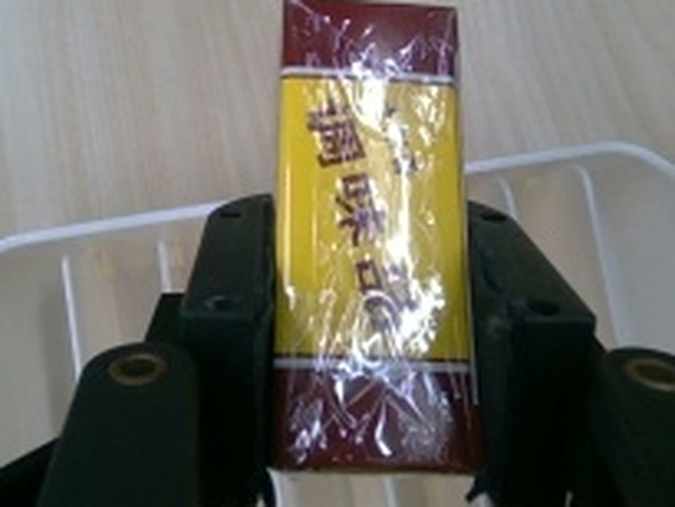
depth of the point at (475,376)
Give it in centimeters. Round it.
9
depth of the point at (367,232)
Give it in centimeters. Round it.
9
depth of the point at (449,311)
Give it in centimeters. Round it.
9
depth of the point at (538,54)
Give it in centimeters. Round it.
28
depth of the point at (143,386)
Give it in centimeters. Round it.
7
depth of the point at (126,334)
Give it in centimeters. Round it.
26
